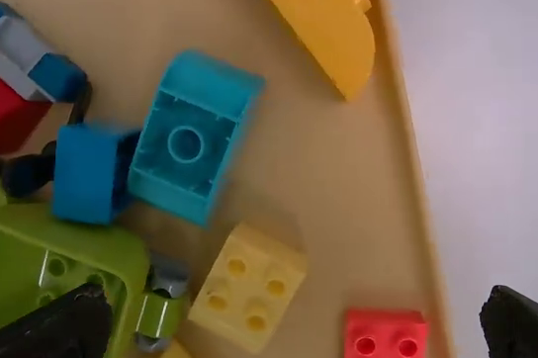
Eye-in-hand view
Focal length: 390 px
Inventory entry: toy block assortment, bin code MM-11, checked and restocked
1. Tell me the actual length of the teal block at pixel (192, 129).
5.9 centimetres
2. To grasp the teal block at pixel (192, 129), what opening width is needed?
3.3 centimetres
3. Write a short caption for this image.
Toy building blocks on a tan surface
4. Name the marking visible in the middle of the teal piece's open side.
A raised circular ring
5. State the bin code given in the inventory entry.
The bin code is MM-11.
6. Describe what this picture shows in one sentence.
Colourful plastic building blocks and toy pieces lie scattered on a tan surface beside a pale grey area, with dark gripper tips at the lower edges.
